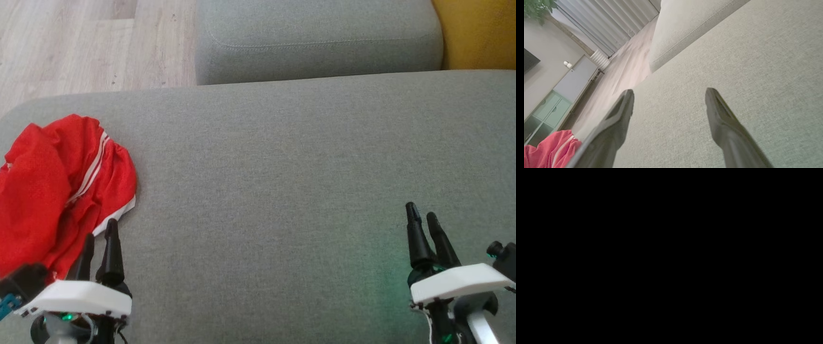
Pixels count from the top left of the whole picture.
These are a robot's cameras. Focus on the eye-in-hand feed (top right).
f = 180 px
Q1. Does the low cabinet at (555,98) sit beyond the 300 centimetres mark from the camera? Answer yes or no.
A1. No.

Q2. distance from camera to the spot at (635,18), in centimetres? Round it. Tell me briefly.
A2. The spot at (635,18) has a depth from the camera of 372 centimetres.

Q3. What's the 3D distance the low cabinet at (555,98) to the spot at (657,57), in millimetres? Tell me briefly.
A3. The distance from the low cabinet at (555,98) to the spot at (657,57) is 2120 millimetres.

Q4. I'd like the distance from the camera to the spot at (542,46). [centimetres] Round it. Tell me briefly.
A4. The depth of the spot at (542,46) is 287 centimetres.

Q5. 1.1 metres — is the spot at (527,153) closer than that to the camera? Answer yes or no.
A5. Yes.

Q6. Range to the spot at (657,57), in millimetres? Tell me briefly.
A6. Looking through the camera, the spot at (657,57) is about 697 millimetres away.

